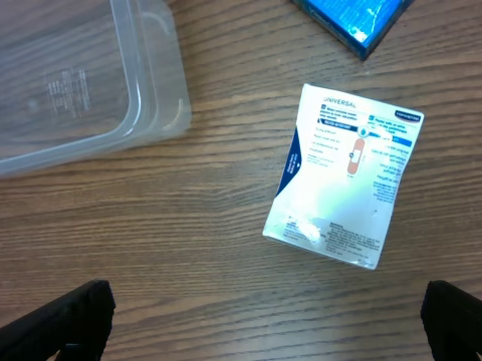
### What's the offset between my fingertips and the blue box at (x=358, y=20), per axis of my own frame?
Right by 0.062 m; up by 0.078 m; forward by 0.167 m

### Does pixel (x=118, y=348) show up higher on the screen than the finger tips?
No

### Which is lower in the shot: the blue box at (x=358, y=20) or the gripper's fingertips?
The gripper's fingertips

